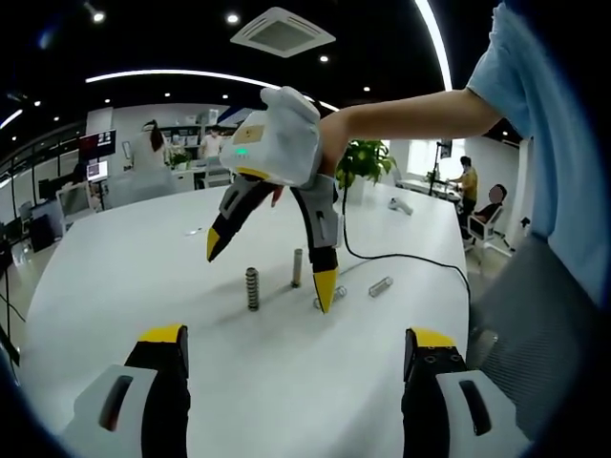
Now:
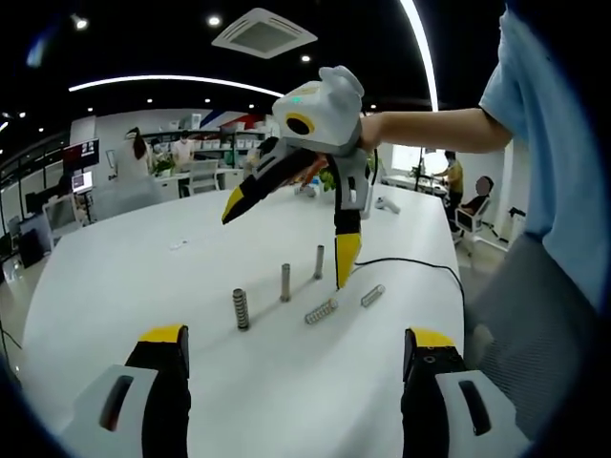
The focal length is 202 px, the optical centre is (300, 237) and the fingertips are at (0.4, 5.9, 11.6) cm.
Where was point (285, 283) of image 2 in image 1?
[297, 269]
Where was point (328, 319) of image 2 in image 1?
[335, 306]
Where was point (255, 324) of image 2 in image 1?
[265, 306]
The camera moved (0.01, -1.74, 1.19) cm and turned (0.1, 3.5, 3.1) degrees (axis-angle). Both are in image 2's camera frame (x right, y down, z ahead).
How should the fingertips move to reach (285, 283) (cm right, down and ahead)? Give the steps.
Same point in image 1: (297, 269)
Lens distortion: too large to triangulate
Depth ~ 26.8 cm
Right of the camera ~ -2.0 cm
Down from the camera ~ 6.3 cm
From the fingertips = (right, down, depth) - fingertips = (-2.0, 6.3, 26.8) - (0.4, 5.9, 11.6) = (-2.4, 0.4, 15.2) cm
If I closed now, would that point be between the fingertips? no
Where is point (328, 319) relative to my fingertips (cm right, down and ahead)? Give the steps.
Same point in image 1: (335, 306)
Lens distortion: too large to triangulate
Depth ~ 24.9 cm
Right of the camera ~ 3.6 cm
Down from the camera ~ 10.8 cm
From the fingertips = (right, down, depth) - fingertips = (3.6, 10.8, 24.9) - (0.4, 5.9, 11.6) = (3.2, 4.9, 13.3) cm
If I closed now, would that point be between the fingertips? no
